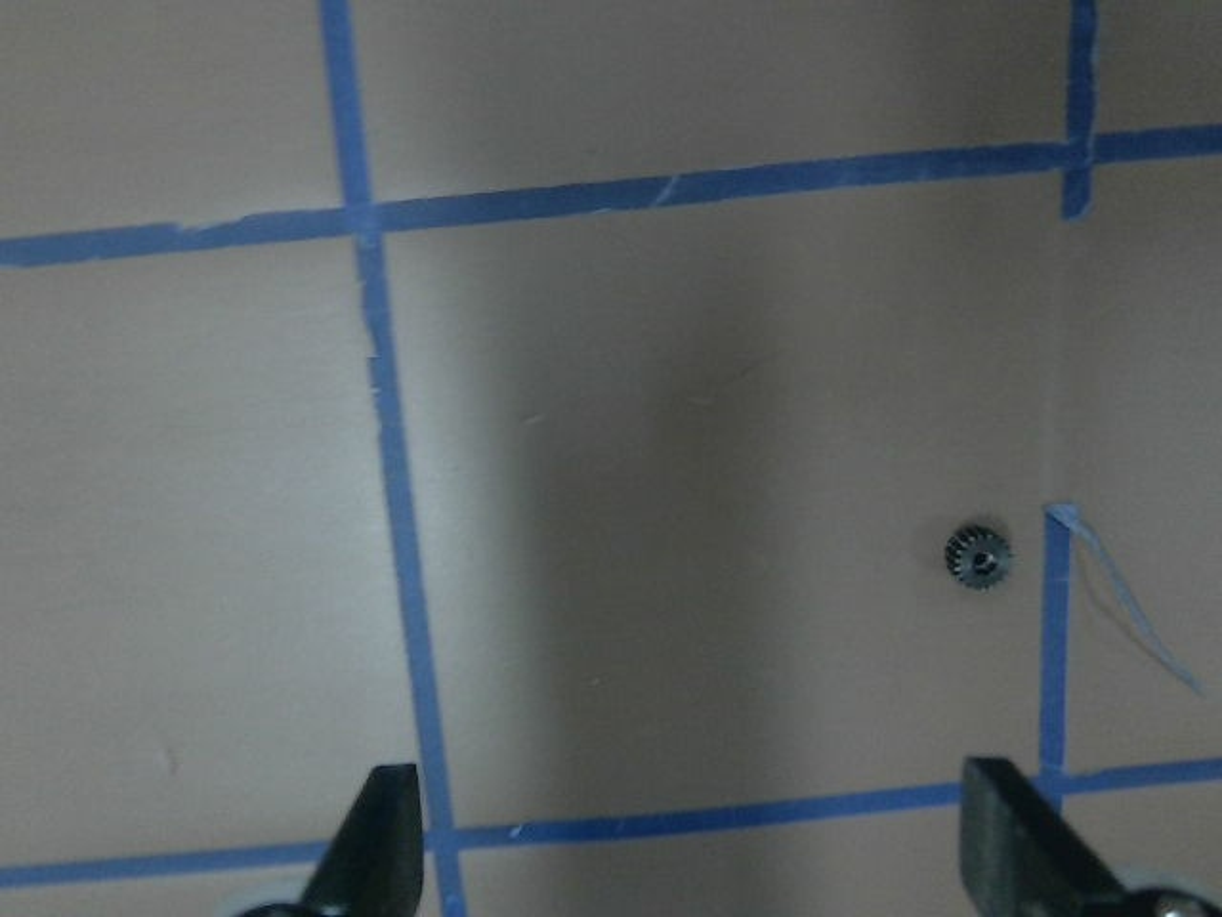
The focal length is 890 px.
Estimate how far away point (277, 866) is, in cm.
36.2
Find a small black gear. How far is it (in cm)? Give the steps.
Location: (978, 553)
Edge pixels: (947, 542), (1007, 572)
Size in the image = √((1007 − 947)² + (572 − 542)²) = 67 px
Actual size ≈ 2.3 cm
Depth = focal length × actual size ÷ size in the image = 890 × 2.3 ÷ 67 = 30.6 cm
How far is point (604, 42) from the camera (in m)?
0.292
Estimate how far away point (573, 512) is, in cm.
32.9
